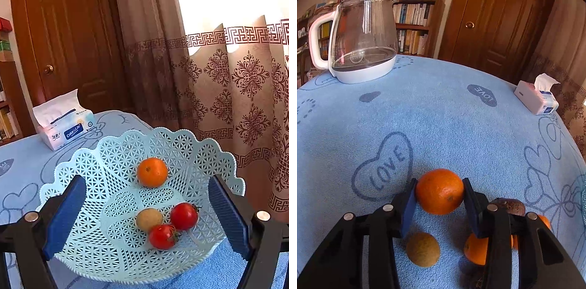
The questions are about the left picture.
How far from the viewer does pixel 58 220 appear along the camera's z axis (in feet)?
0.250

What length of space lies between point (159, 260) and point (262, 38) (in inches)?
23.03

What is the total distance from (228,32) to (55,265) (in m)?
0.605

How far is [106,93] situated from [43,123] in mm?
1026

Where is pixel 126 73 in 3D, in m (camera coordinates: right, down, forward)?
(-0.135, -0.522, 1.358)

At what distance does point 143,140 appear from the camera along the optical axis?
0.283 metres

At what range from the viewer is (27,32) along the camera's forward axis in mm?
1038

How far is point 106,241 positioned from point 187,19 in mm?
739

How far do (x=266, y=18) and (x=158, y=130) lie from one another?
40.6 cm

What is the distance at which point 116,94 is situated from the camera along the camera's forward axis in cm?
139.8

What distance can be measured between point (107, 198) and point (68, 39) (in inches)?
51.92

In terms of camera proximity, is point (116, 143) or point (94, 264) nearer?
point (94, 264)

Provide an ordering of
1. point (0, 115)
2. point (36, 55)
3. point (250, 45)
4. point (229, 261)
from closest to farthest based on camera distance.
1. point (229, 261)
2. point (250, 45)
3. point (0, 115)
4. point (36, 55)

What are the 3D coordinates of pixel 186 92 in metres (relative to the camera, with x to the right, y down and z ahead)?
(0.233, -0.279, 1.007)

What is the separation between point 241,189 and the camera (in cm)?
14.9

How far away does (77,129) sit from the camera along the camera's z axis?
428mm

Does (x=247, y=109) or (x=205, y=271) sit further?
(x=247, y=109)

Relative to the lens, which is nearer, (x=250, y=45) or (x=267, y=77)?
(x=250, y=45)

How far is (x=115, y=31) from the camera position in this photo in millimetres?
1210

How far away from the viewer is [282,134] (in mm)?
340

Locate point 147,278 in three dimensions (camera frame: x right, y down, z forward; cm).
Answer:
(0.2, 9.2, 10.8)

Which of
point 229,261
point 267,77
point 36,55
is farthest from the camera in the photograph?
point 36,55

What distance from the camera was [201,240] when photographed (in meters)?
0.151
